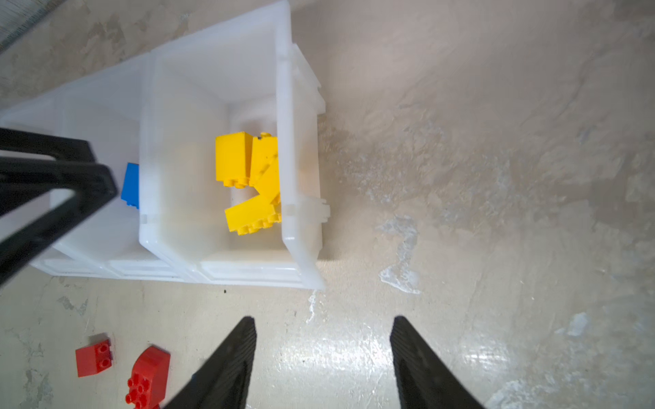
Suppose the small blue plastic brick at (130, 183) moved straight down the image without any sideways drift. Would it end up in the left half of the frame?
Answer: yes
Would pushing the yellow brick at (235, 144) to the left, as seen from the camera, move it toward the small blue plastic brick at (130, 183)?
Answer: yes
